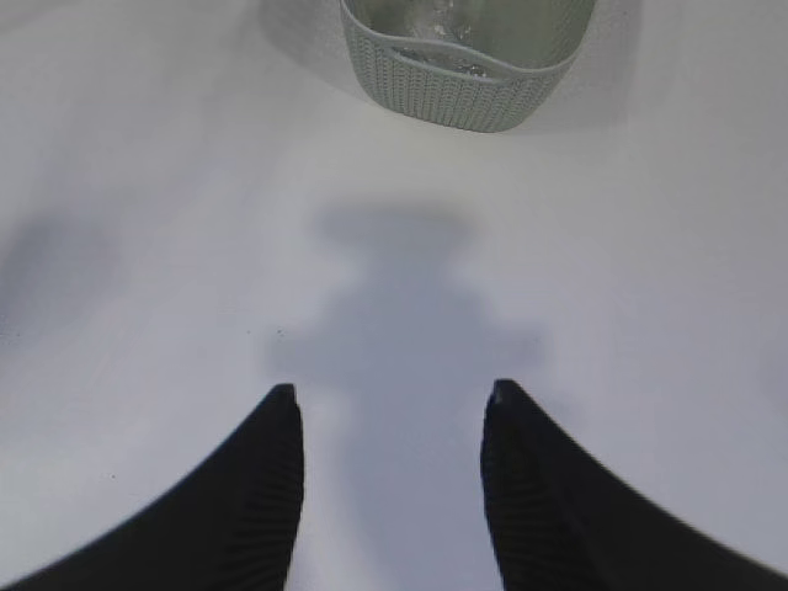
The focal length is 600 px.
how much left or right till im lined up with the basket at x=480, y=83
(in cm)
5.8 cm to the right
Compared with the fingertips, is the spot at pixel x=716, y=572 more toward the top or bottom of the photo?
bottom
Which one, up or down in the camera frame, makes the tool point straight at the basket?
up
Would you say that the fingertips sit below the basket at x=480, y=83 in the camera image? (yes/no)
yes
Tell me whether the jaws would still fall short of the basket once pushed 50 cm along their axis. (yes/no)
no
